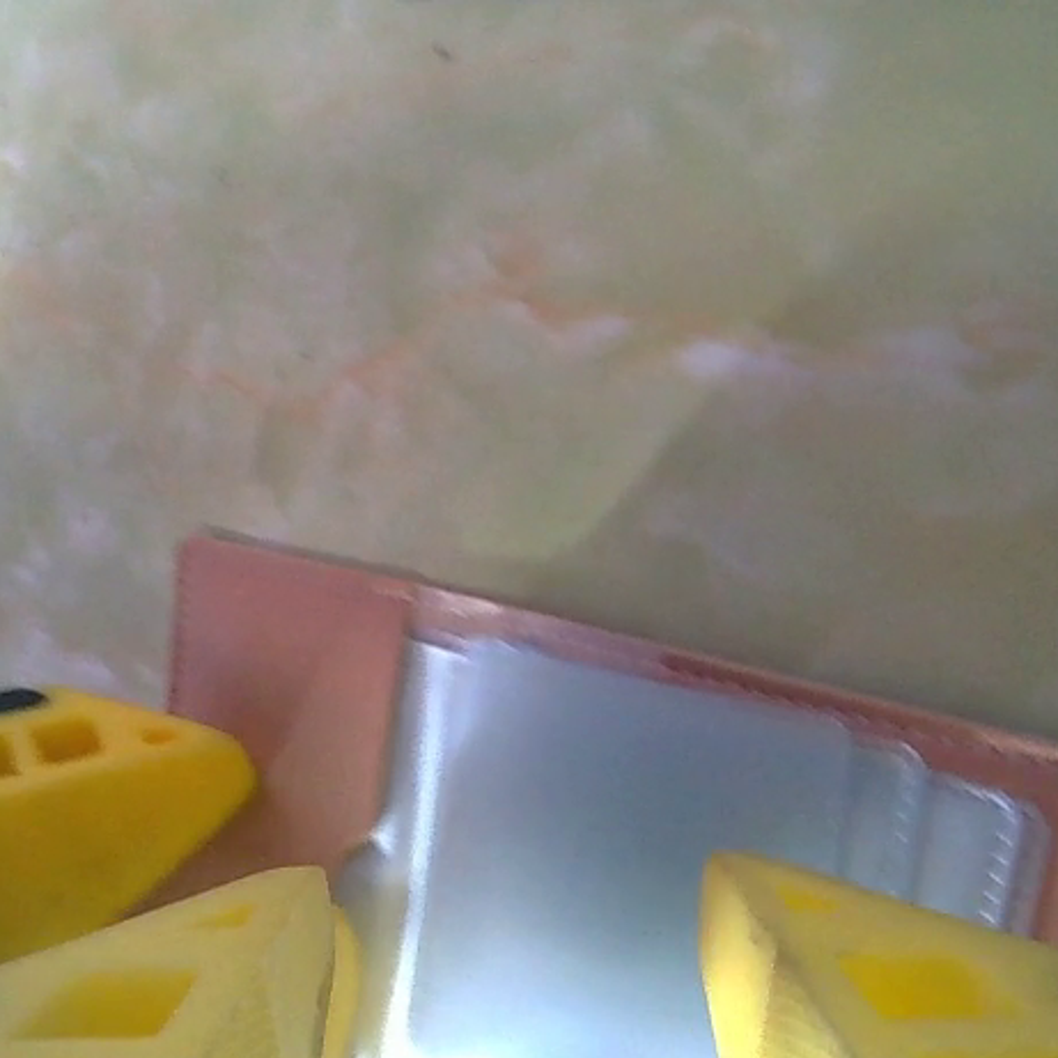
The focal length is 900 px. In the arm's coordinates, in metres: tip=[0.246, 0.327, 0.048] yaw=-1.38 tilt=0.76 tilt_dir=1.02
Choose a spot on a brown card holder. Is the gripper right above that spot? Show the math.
Brown card holder: at (290, 641)
Where the gripper would land: (661, 826)
Gap right in the picture ≈ -0.071 m
Gap up in the picture ≈ 0.025 m
Picture right, in the arm's axes = (cos(yaw), sin(yaw)) = (cos(-1.38), sin(-1.38)) = (0.190, -0.982)
Picture up, in the arm's axes = (-sin(yaw), cos(yaw)) = (0.982, 0.190)
Move = gap right × picture right + gap up × picture up = -0.071 × (0.190, -0.982) + 0.025 × (0.982, 0.190) = (0.011, 0.074) m
New position = tip + move = (0.246, 0.327) + (0.011, 0.074) = (0.257, 0.401) m
Length of the move = √(0.011² + 0.074²) = 0.075 m
Lined up (within 0.02 m)? 0.075 ≥ 0.02, so no
